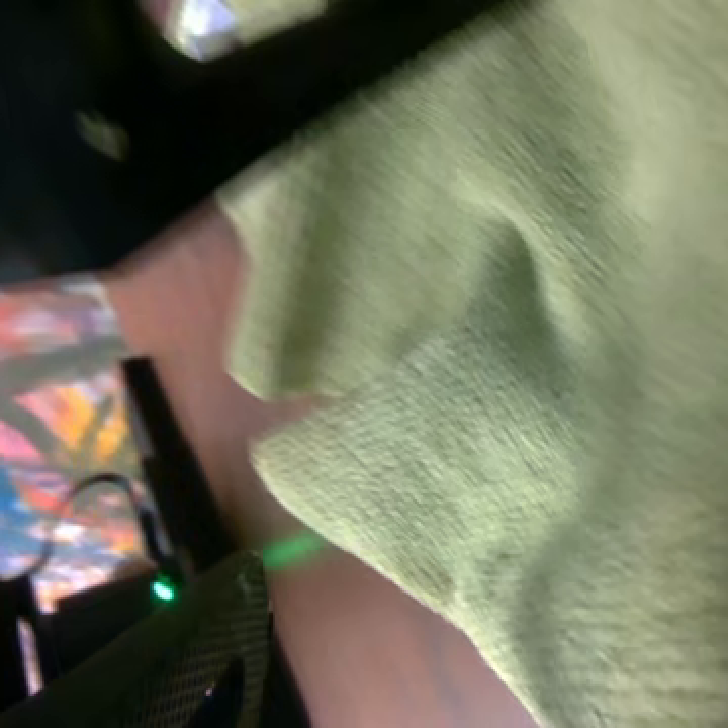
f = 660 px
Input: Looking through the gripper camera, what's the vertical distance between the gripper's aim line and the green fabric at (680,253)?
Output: up 4.8 centimeters
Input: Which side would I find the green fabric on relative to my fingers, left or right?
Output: right
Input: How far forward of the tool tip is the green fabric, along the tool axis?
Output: 1.3 centimeters
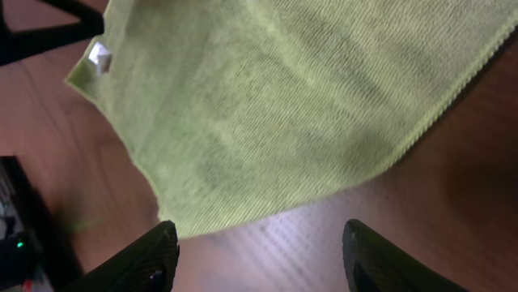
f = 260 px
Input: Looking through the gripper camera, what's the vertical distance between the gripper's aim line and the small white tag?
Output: up 4.0 centimeters
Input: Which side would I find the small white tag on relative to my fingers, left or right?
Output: left
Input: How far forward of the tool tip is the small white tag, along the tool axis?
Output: 23.6 centimeters
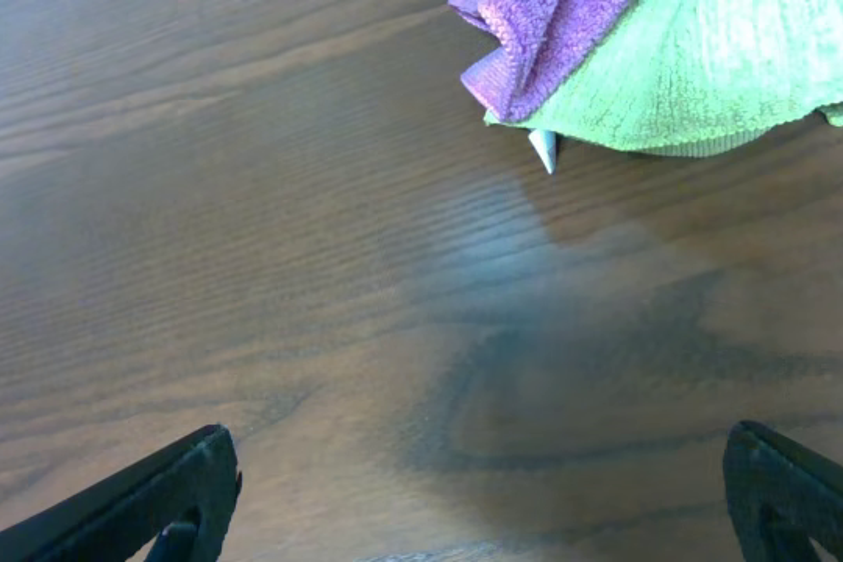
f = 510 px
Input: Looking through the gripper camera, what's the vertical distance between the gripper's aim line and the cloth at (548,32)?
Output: up 7.6 centimeters
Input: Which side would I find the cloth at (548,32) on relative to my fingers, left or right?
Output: right
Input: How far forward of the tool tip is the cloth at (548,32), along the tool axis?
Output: 12.1 centimeters
